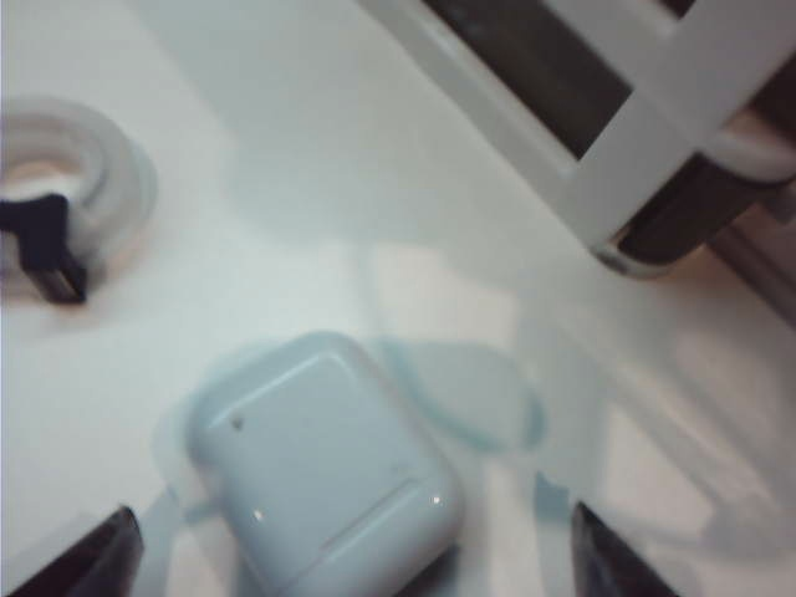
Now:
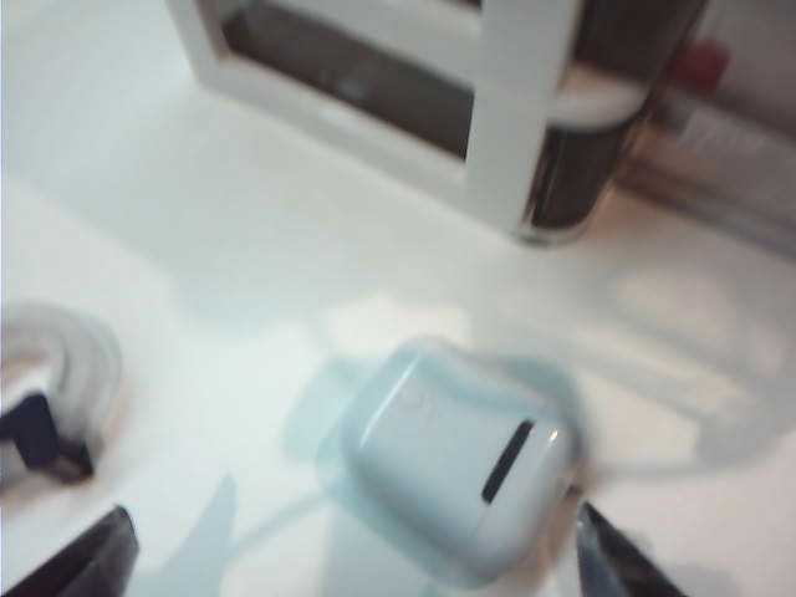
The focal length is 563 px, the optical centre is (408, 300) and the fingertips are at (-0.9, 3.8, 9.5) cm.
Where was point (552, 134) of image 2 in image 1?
[693, 167]
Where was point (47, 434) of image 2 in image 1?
[54, 244]
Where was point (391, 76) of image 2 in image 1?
[535, 41]
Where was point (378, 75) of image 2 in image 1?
[521, 34]
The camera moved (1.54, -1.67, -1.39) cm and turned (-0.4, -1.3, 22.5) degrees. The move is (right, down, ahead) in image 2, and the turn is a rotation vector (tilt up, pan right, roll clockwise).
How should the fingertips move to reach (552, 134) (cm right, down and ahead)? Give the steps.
In image 1: (693, 167)
Lens distortion: small
Corrected for the turn = (693, 167) rotated by (0.4, 1.3, -22.5) degrees = (635, 59)
Shift in x = 635 - 552 = 83 px
Pixels from centre = 635 - 408 = 227 px
Depth = (focal length * move right - pixels from centre * move ahead) / shift = (563 * 1.54 - 227 * (-1.39)) / 83 = (867.02 - (-315.53)) / 83 = 1182.55 / 83 = 14.2 cm
Right of the camera = (x - centre x) * depth / focal length = (552 - 408) * 14.2 / 563 = 3.6 cm
Down from the camera = (y - centre y) * depth / focal length = (134 - 300) * 14.2 / 563 = -4.2 cm
Offset = (right, down, depth) - fingertips = (3.6, -4.2, 14.2) - (-0.9, 3.8, 9.5) = (4.5, -8.0, 4.7) cm
Between the fingers? no
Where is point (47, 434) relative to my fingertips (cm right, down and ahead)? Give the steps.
In image 1: (54, 244)
Lens distortion: small
Corrected for the turn = (54, 244) rotated by (0.4, 1.3, -22.5) degrees = (76, 376)
Shift in y = 376 - 434 = -58 px
Pixels from centre = 376 - 300 = 76 px
Depth = (focal length * move down - pixels from centre * move ahead) / shift = (563 * (-1.67) - 76 * (-1.39)) / (-58) = (-940.21 - (-105.64)) / (-58) = -834.57 / (-58) = 14.4 cm
Right of the camera = (x - centre x) * depth / focal length = (47 - 408) * 14.4 / 563 = -9.2 cm
Down from the camera = (y - centre y) * depth / focal length = (434 - 300) * 14.4 / 563 = 3.4 cm
Offset = (right, down, depth) - fingertips = (-9.2, 3.4, 14.4) - (-0.9, 3.8, 9.5) = (-8.3, -0.4, 4.9) cm
Between the fingers? no
